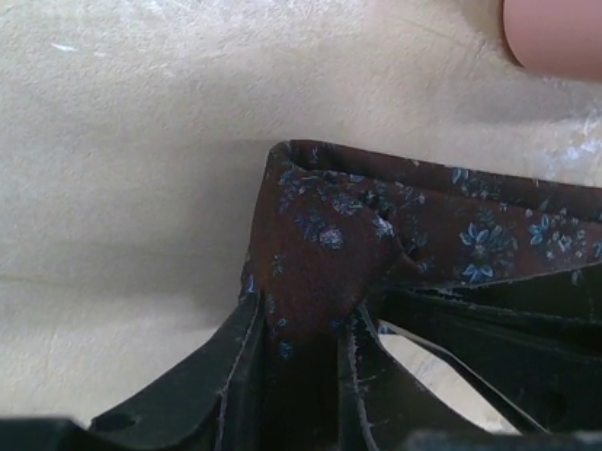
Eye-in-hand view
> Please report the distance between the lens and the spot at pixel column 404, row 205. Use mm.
approx. 172 mm
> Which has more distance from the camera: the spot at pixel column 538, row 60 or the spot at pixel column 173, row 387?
the spot at pixel column 538, row 60
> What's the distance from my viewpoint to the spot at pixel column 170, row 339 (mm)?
approx. 195 mm
